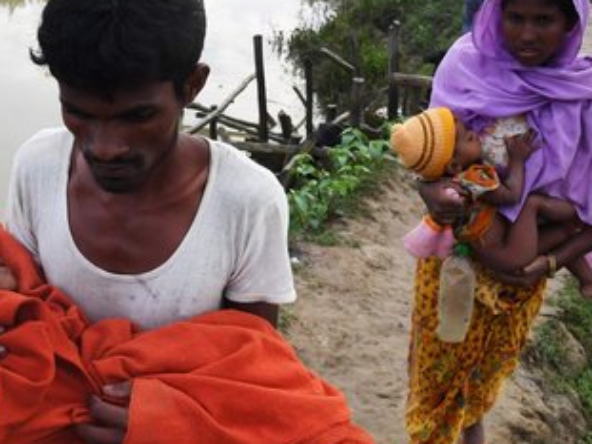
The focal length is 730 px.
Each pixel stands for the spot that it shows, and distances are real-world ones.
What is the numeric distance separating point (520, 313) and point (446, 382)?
320mm

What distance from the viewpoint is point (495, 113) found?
6.79ft

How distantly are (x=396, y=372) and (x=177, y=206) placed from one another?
9.46 ft

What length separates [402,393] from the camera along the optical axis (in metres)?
3.78

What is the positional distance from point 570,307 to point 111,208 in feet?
13.2

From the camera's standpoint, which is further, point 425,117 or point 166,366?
point 425,117

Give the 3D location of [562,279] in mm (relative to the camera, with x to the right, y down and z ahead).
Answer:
(1680, 359, 5025)

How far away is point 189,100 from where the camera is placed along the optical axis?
1225 millimetres

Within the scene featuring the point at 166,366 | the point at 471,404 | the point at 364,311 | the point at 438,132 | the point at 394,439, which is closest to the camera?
the point at 166,366

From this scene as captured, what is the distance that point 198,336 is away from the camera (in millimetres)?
1187

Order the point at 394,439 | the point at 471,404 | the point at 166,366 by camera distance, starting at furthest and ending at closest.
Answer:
the point at 394,439, the point at 471,404, the point at 166,366

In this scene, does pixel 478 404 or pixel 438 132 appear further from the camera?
pixel 478 404

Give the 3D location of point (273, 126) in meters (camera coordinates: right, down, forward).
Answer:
(-0.26, -1.02, 7.84)

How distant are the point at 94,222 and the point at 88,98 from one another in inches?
11.0

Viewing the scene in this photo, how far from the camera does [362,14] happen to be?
1110 centimetres

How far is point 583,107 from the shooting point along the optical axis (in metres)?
2.09

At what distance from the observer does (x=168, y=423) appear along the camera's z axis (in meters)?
1.10

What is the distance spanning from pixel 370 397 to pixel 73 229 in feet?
8.82

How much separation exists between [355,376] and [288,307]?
1.98ft

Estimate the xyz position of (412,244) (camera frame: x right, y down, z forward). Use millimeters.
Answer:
(330, 65, 2218)

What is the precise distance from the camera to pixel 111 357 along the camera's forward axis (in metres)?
1.17

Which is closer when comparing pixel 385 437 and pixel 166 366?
pixel 166 366

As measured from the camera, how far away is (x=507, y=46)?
2.11 m
